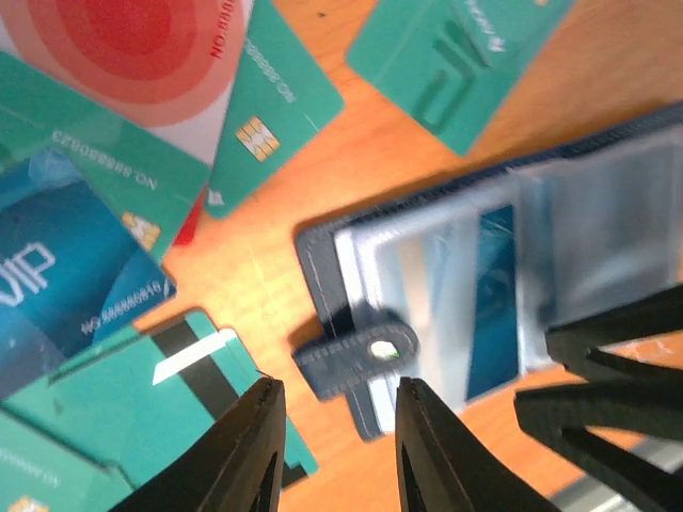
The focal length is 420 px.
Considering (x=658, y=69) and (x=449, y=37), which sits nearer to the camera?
(x=449, y=37)

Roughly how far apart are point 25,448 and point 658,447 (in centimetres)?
33.8

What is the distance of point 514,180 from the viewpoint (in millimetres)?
143

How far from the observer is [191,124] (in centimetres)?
11.5

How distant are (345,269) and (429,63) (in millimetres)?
70

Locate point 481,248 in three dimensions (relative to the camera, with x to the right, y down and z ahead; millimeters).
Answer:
(51, -2, 148)

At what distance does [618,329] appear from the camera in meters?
0.145

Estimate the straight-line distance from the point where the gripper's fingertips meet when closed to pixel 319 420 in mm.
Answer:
85

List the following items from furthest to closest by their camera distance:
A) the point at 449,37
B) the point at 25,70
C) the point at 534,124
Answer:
the point at 534,124 > the point at 449,37 > the point at 25,70

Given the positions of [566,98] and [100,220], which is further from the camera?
[566,98]

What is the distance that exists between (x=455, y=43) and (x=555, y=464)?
0.232 metres

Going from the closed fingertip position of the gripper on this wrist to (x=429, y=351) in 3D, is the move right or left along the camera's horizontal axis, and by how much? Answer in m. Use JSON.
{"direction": "right", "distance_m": 0.034}

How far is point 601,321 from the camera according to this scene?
0.486 ft

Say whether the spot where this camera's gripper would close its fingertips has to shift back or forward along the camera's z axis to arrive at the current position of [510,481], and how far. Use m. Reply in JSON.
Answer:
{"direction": "back", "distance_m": 0.041}

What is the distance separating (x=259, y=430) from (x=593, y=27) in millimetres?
161

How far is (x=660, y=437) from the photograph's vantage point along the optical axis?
10.1 cm

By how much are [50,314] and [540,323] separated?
0.577 ft

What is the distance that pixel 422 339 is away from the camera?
15.5cm

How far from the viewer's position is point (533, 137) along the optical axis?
149 millimetres

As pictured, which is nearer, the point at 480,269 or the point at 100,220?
the point at 100,220

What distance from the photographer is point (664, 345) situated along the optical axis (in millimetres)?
221

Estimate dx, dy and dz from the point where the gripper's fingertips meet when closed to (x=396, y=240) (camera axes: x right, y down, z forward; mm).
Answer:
(18, -38, 41)

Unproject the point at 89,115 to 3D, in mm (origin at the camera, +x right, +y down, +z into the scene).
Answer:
(-65, -36, 108)

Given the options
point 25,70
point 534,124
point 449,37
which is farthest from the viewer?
point 534,124

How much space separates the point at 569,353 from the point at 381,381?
73mm

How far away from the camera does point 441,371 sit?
16.4 cm

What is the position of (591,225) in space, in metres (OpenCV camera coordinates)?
(0.094, -0.010, 0.154)
